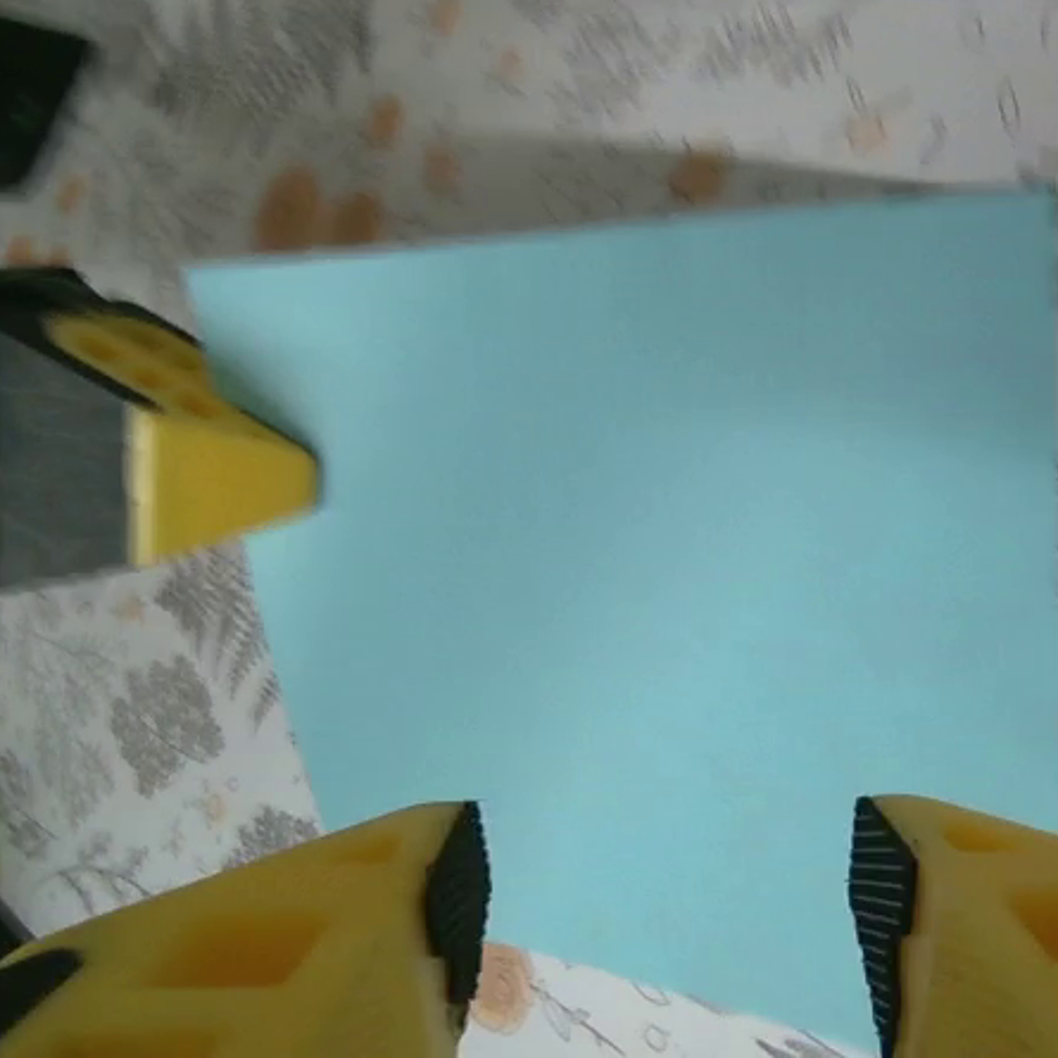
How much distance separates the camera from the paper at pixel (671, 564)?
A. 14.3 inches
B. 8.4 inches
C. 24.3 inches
B

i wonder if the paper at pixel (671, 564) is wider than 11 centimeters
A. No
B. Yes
B

